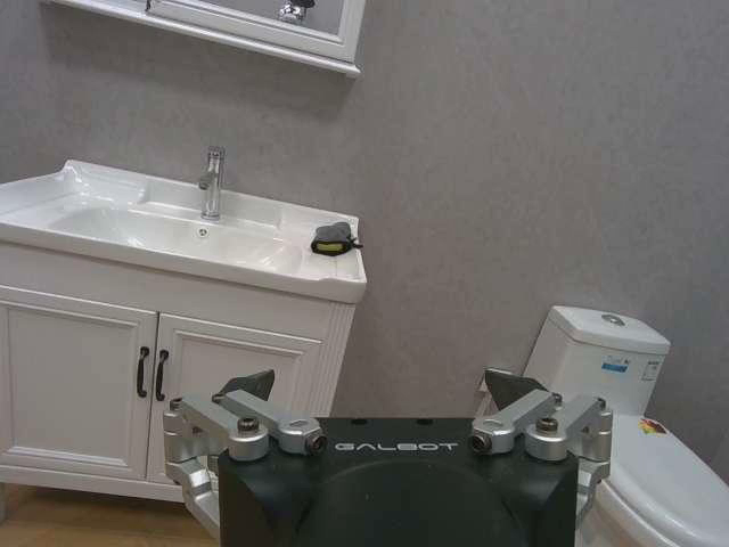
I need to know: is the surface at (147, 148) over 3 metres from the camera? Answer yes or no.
No
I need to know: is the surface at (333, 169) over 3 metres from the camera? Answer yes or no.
No
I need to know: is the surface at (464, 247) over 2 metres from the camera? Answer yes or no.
No
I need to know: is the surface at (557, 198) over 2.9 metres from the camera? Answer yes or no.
No
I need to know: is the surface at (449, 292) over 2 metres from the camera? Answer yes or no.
No
